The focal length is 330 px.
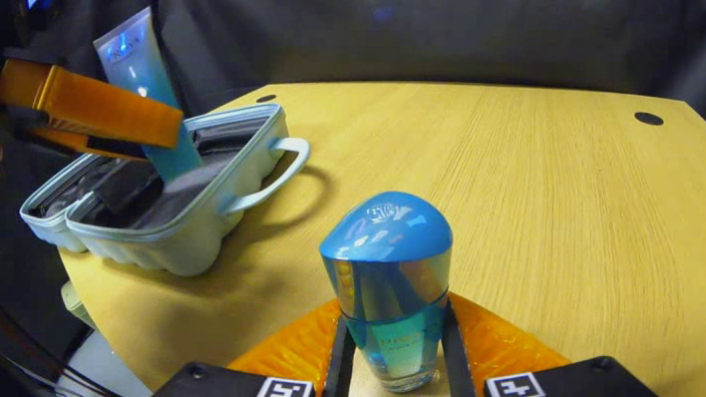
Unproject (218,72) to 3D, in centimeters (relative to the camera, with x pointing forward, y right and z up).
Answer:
(100.3, -49.8, 48.8)

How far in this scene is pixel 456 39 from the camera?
583mm

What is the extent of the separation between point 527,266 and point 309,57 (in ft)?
2.612

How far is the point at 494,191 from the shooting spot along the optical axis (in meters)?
0.327

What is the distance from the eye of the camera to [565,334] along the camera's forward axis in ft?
0.566

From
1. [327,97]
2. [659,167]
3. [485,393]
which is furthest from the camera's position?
[327,97]

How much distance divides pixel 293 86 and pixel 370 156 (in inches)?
22.21

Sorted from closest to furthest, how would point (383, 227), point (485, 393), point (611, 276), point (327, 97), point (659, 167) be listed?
1. point (485, 393)
2. point (383, 227)
3. point (611, 276)
4. point (659, 167)
5. point (327, 97)

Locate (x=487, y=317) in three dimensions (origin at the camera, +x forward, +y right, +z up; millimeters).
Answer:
(113, 51, -56)

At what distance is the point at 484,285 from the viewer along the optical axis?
232mm

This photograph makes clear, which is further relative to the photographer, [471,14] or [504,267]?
[471,14]

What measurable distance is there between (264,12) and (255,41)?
11.1cm

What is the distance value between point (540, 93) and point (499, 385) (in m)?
0.649

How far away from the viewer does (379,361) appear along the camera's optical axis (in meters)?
0.125

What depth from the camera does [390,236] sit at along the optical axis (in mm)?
94

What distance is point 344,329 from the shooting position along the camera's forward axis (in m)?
0.115

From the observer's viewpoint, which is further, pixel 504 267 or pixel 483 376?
pixel 504 267

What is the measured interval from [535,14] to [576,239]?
0.531 metres

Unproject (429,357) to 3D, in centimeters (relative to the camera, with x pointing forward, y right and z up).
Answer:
(13.0, 3.2, -8.5)

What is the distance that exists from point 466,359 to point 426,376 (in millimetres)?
79

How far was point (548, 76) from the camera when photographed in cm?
53.7

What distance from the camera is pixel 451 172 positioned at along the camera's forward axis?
37.5 cm

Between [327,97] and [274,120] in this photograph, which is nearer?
[274,120]
